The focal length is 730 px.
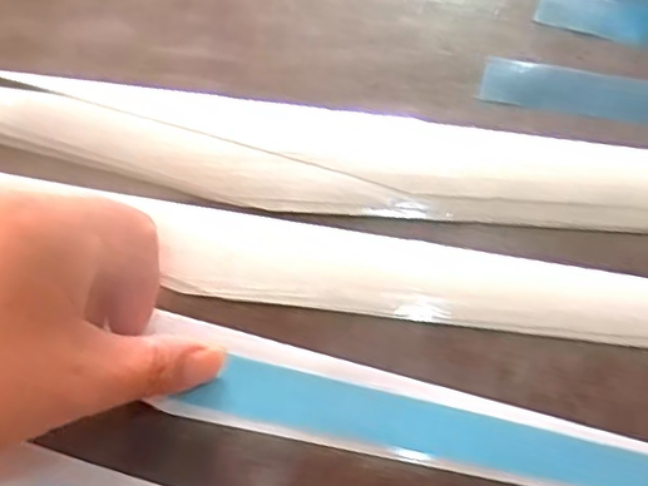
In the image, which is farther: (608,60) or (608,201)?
(608,60)

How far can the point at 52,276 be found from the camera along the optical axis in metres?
0.214

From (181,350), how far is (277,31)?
0.502ft

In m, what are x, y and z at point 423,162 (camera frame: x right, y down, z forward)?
(0.038, -0.031, 0.280)

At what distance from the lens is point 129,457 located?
0.244m

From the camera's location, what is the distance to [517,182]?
0.279 meters

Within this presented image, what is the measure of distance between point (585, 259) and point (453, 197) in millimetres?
55

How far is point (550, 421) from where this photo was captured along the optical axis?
0.244 metres

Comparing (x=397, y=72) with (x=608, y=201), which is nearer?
(x=608, y=201)

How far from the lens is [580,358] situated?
257 mm

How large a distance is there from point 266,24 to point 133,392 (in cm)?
17.5

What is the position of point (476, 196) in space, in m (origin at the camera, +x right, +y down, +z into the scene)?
(0.059, -0.018, 0.279)

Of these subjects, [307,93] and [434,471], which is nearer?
[434,471]

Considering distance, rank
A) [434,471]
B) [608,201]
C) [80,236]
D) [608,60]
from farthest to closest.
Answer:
1. [608,60]
2. [608,201]
3. [434,471]
4. [80,236]

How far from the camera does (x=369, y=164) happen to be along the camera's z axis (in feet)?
0.920

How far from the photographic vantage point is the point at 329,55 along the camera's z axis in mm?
319

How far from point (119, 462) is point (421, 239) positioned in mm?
134

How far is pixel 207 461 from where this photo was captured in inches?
9.61

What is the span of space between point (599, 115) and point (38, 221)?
0.727ft

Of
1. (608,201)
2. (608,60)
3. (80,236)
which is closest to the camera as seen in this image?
(80,236)

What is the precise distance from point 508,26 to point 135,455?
231 millimetres

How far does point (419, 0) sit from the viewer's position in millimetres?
328

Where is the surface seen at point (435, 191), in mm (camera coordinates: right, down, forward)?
(43, -20, 279)
